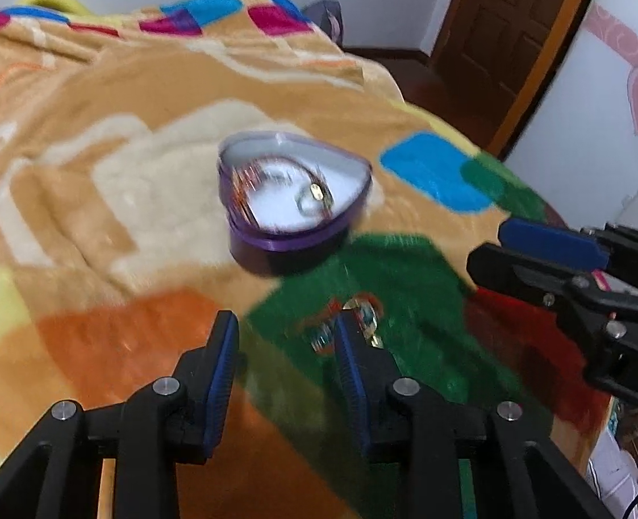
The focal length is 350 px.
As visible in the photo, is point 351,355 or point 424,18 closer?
point 351,355

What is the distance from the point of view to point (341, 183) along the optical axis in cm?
22.0

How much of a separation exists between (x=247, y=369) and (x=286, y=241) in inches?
2.64

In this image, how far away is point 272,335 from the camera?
17.4 centimetres

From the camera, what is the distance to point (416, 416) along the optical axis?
2.84 inches

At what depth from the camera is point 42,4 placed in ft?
2.173

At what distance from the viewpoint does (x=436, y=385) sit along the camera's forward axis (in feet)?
0.556

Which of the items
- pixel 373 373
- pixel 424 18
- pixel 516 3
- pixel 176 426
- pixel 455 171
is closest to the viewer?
pixel 176 426

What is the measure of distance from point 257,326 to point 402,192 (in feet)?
0.506

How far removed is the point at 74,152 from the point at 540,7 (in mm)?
1963

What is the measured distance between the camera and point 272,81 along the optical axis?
0.311 m

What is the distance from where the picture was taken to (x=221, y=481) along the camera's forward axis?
0.347 feet

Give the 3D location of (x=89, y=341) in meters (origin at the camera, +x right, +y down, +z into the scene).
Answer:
(-0.104, 0.040, 0.132)

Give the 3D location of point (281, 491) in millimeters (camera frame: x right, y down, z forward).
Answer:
(-12, 91, 114)

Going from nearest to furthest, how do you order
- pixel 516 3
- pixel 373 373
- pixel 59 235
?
pixel 373 373 → pixel 59 235 → pixel 516 3

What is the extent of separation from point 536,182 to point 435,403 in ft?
4.229

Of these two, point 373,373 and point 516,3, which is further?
point 516,3

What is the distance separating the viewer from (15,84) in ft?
0.919

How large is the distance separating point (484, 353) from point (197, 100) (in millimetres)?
289

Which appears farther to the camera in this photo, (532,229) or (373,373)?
(532,229)

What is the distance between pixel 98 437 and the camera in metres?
0.063

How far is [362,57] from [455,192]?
1.865 meters

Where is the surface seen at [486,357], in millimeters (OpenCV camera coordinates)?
(100, 59, 185)
